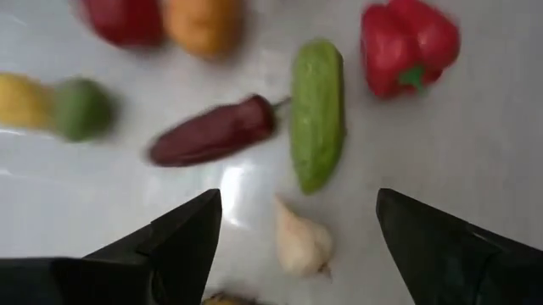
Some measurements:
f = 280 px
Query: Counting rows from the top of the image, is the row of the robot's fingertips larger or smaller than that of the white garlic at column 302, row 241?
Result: smaller
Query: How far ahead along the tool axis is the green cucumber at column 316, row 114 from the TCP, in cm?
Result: roughly 10.9 centimetres
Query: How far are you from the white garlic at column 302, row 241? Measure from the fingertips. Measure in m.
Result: roughly 0.109 metres
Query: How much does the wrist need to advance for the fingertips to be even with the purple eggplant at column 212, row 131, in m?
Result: roughly 0.120 metres
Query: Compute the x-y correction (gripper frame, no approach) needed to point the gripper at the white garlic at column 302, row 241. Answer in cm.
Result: 1.1 centimetres right, 7.7 centimetres down
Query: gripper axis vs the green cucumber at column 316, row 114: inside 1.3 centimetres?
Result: no
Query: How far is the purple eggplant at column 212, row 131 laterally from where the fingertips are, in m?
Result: 0.061 metres left
